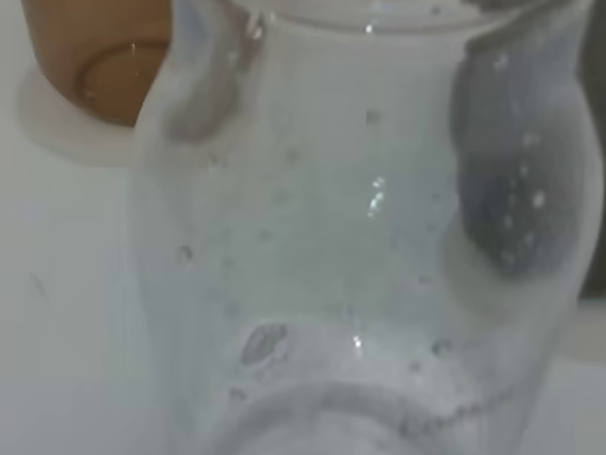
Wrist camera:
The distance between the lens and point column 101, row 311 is 10.1 inches.
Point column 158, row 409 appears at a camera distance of 9.2 inches.
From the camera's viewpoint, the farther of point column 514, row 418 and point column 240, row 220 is point column 240, row 220.
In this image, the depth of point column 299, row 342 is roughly 9.8 inches.
